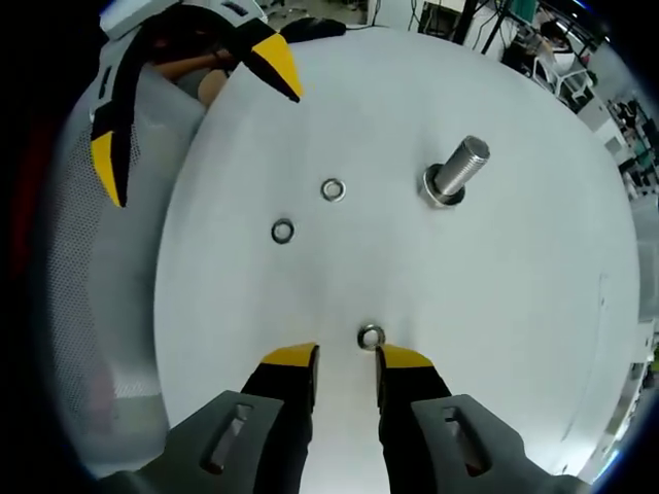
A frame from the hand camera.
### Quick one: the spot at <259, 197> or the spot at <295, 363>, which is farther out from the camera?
the spot at <259, 197>

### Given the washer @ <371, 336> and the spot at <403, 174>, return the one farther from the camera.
the spot at <403, 174>

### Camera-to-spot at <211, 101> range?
19.4 cm

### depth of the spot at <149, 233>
15.9 cm

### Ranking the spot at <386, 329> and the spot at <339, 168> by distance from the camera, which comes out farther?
the spot at <339, 168>

